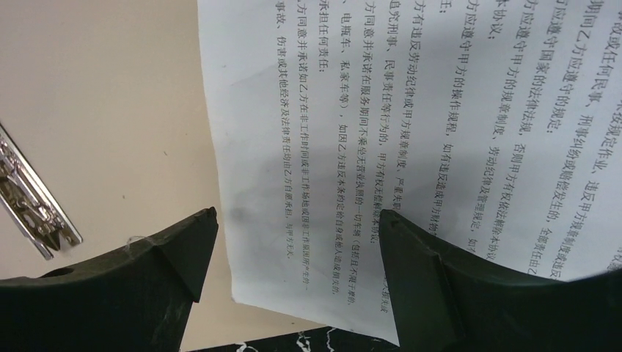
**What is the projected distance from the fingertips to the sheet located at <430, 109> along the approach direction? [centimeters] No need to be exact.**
About 2 centimeters, forward only.

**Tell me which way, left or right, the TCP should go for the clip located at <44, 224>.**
For the clip located at <44, 224>, it's left.

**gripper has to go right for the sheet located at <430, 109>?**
Yes.

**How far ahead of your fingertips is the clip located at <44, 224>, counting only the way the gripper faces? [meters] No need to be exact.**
0.04 meters.

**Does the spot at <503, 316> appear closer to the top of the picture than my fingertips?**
No.

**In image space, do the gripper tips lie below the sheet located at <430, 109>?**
Yes.

